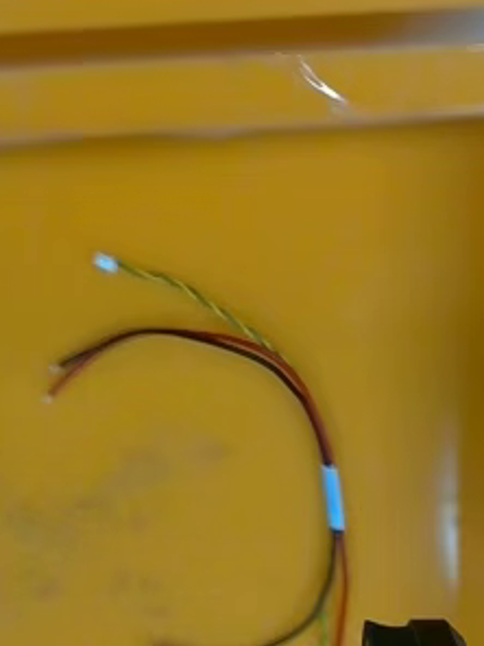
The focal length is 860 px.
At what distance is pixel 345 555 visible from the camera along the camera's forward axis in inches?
11.83

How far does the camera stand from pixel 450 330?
0.27 m

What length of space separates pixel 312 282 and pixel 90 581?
0.408 feet

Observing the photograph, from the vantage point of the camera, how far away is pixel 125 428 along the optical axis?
27.3 centimetres

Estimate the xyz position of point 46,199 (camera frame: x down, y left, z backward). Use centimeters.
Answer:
(-3.5, 5.6, -24.2)

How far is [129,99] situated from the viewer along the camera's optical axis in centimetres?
17.2

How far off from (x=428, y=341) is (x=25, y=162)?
134 mm

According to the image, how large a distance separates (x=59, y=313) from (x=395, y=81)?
4.95 inches

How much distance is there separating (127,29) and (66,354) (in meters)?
0.12

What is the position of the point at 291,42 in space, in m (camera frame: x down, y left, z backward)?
(-0.058, -0.010, -0.174)

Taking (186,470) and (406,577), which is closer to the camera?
(186,470)

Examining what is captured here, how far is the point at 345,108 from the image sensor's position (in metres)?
0.18

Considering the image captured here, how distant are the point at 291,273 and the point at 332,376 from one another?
37mm

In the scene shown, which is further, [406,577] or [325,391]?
[406,577]

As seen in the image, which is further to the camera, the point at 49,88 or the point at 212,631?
the point at 212,631

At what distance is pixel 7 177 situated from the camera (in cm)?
23.9

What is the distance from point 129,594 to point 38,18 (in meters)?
0.20

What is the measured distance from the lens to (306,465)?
28.6 centimetres

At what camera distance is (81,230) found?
9.73 inches

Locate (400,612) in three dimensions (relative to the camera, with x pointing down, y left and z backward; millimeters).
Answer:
(98, -53, -312)

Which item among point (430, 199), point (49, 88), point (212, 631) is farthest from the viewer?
point (212, 631)

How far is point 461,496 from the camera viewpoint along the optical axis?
29.7 centimetres

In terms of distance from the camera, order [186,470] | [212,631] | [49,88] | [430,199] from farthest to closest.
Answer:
[212,631] > [186,470] > [430,199] > [49,88]
